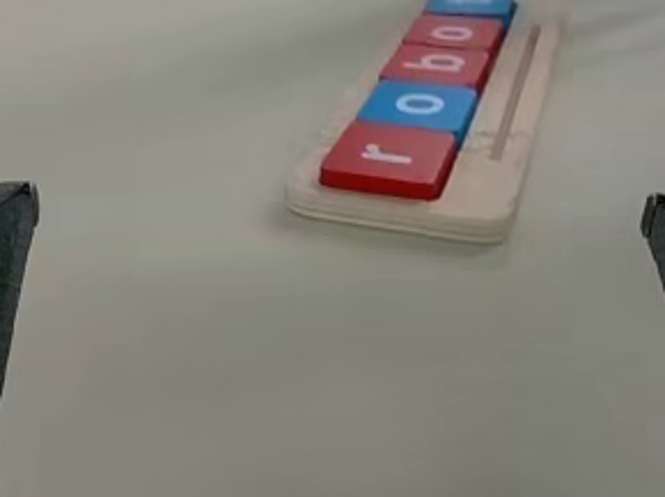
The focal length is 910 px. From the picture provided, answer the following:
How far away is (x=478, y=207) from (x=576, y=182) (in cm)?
3.9

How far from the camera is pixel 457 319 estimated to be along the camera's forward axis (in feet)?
0.687

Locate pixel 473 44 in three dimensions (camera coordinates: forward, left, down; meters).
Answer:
(0.320, -0.050, -0.073)

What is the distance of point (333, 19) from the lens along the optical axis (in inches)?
14.89

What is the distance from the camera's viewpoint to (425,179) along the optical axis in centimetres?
23.9

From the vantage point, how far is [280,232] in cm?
24.2

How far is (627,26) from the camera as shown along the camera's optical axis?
360 mm

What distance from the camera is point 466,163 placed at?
258mm

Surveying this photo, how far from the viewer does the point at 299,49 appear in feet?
1.160

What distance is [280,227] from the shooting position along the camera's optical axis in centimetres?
24.4

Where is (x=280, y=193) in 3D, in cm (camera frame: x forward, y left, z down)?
(25.9, 1.5, -1.6)

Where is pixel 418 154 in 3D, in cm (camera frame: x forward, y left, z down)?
(25.0, -2.3, -2.6)

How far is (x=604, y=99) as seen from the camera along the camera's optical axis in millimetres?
306
